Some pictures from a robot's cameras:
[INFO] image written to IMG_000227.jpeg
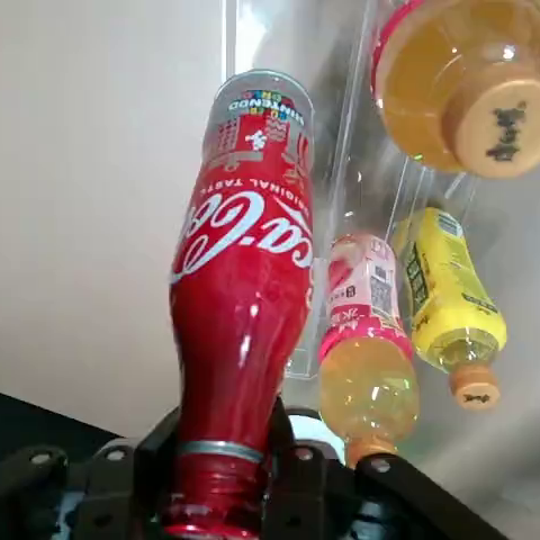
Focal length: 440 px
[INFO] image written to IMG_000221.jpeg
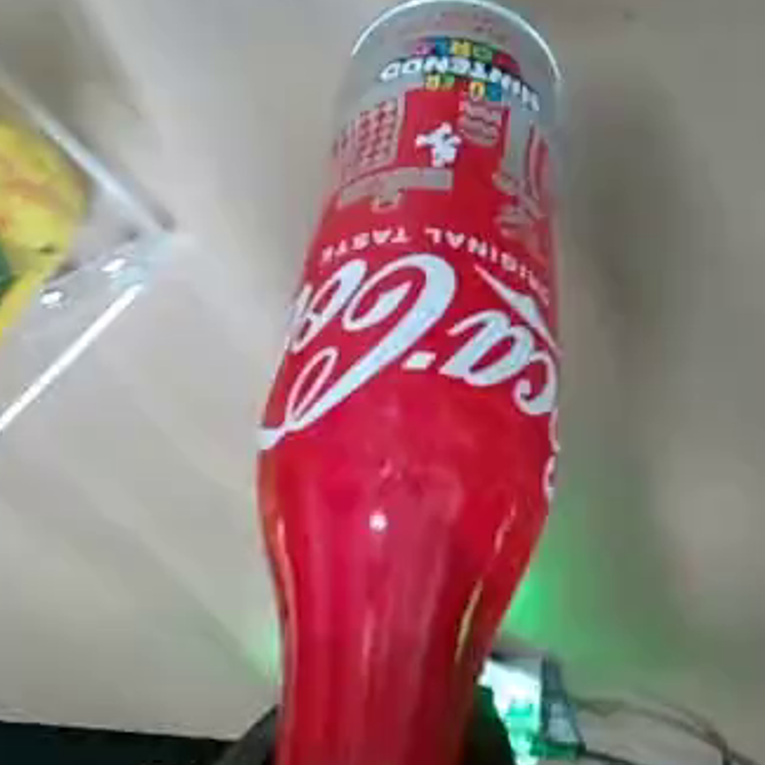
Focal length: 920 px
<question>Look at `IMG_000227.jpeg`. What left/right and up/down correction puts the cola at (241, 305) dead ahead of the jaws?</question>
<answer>0.004 m right, then 0.044 m up.</answer>
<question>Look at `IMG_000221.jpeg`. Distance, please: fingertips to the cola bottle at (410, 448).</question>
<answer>0.053 m.</answer>
